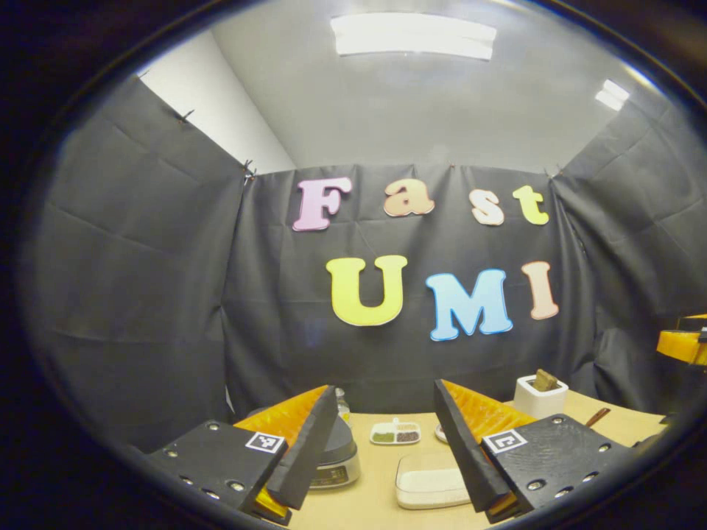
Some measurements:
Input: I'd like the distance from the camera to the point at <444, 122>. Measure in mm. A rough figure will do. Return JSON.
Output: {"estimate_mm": 2044}
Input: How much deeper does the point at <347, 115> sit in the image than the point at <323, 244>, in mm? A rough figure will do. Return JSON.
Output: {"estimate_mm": 1098}
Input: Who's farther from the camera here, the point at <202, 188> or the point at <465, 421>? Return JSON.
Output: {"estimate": "point at <202, 188>"}
